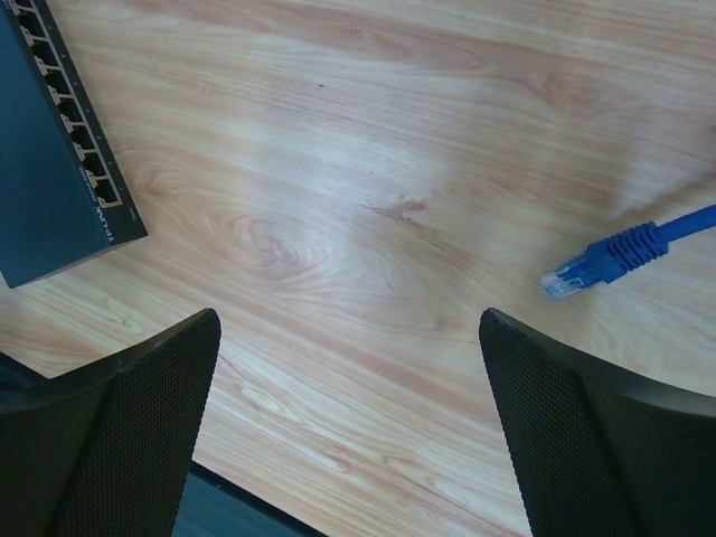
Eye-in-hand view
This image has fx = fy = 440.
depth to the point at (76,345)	29.5 centimetres
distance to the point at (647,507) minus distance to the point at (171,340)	-4.6 centimetres
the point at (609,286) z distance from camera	16.3 centimetres
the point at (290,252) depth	21.1 centimetres
